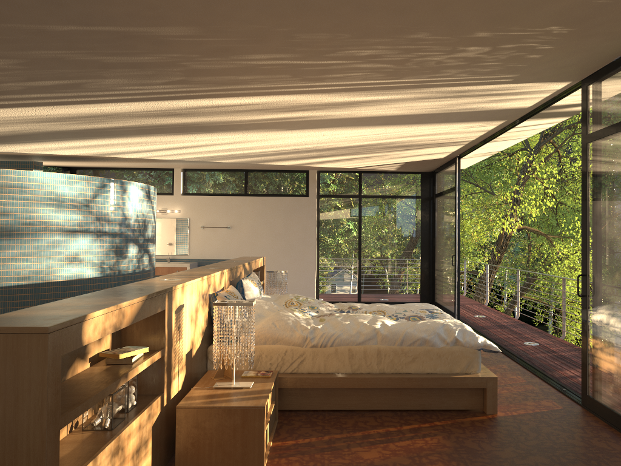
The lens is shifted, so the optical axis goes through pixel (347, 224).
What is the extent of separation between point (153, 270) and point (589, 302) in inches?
153

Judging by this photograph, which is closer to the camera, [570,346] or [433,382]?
[433,382]

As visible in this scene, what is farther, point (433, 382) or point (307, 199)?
point (307, 199)

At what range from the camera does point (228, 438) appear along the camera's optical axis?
2.89 metres

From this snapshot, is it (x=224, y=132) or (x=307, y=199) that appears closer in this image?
(x=224, y=132)

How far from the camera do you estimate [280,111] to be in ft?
12.1

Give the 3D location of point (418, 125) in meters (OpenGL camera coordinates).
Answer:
(0.66, 0.93, -5.03)

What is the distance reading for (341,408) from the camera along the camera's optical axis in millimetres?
3891

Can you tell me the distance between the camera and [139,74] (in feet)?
8.37

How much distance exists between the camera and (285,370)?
12.8ft

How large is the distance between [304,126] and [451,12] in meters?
2.11

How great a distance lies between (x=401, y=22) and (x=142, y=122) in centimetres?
191

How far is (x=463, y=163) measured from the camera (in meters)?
9.52

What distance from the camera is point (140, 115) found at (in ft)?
10.7

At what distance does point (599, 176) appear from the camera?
3.83 meters

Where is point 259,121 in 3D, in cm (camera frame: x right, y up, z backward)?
(-64, 75, -388)

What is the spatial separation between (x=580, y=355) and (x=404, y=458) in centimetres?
346

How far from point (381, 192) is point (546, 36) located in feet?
23.4

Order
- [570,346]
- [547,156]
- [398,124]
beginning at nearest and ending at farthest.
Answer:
[398,124] < [570,346] < [547,156]

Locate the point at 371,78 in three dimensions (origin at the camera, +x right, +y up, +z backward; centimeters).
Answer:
(14, 87, -320)

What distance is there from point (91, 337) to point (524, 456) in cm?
245

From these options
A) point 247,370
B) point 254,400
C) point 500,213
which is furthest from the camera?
point 500,213

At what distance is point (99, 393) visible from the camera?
207 centimetres
